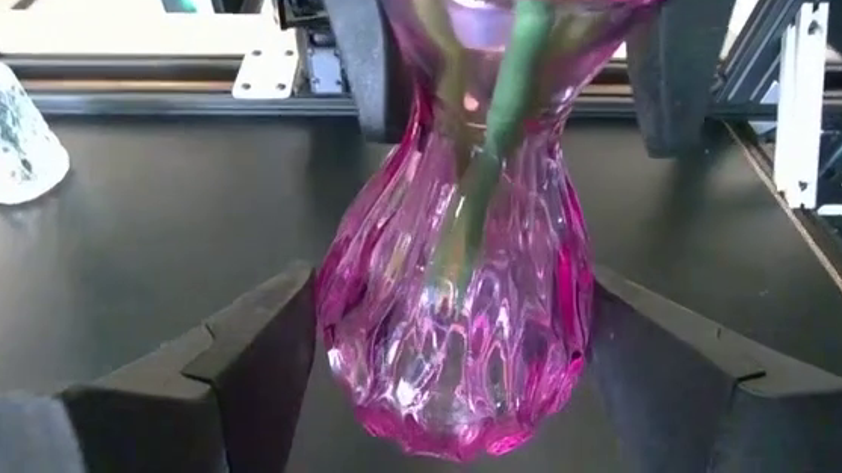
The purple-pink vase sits 2 centimetres from the gripper's fingertips.
